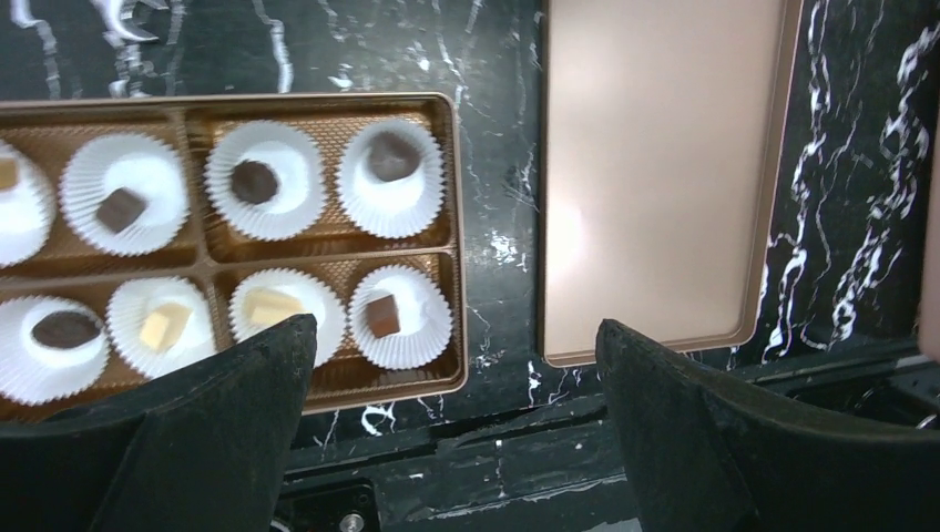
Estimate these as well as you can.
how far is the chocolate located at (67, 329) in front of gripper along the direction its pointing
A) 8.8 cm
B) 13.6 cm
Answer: A
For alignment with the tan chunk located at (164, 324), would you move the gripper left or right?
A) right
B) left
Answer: B
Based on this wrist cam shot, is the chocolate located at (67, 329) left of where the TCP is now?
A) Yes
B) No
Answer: A
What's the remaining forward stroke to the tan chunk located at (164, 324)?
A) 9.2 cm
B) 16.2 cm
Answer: A
